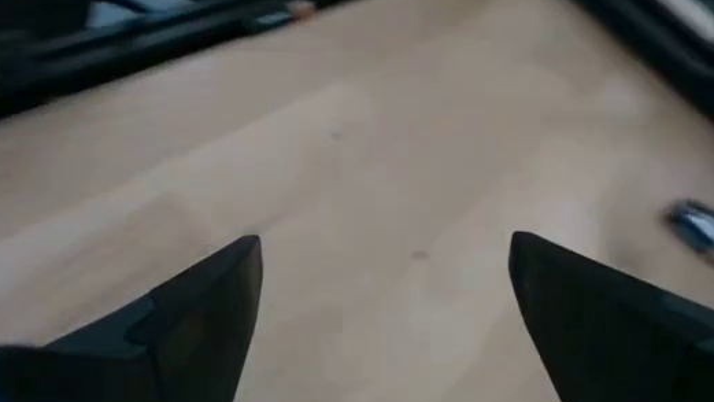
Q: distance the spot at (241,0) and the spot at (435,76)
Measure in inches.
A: 4.6 in
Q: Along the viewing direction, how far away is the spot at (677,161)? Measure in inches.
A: 12.3 in
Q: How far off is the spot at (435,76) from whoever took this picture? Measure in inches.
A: 10.4 in
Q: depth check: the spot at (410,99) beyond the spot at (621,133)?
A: no
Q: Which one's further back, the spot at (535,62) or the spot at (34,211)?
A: the spot at (535,62)
